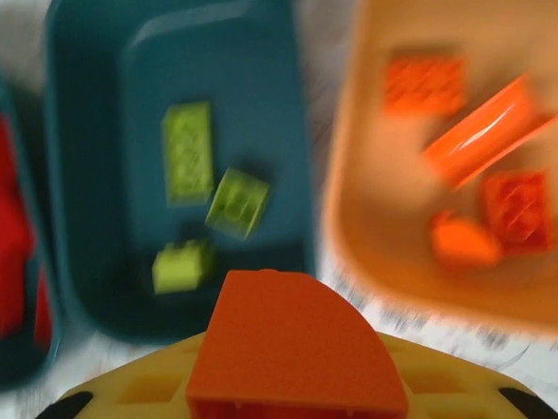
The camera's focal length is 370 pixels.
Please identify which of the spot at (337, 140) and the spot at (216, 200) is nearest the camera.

The spot at (337, 140).

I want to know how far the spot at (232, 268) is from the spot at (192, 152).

Around 9.0 cm.

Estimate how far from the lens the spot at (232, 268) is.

Around 27.6 cm.

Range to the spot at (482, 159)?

Around 22.0 cm.

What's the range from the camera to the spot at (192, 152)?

Around 27.1 cm.

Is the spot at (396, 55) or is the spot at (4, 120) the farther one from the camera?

The spot at (4, 120).

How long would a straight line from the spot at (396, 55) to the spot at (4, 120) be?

Around 31.2 cm.

